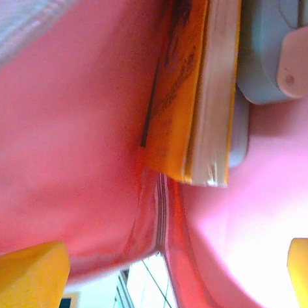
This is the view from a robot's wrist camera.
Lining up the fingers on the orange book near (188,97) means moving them 0.7 centimetres to the right and 3.7 centimetres up.
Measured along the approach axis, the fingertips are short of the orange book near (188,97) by 8.3 centimetres.
